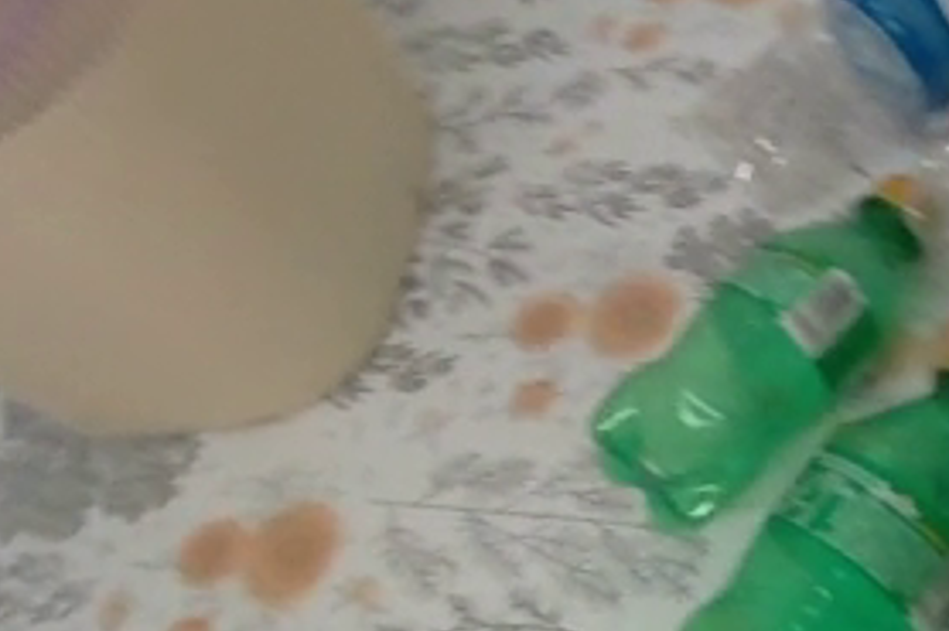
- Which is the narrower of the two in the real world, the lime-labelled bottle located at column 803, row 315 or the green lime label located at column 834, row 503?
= green lime label
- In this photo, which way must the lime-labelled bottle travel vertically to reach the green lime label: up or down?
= down
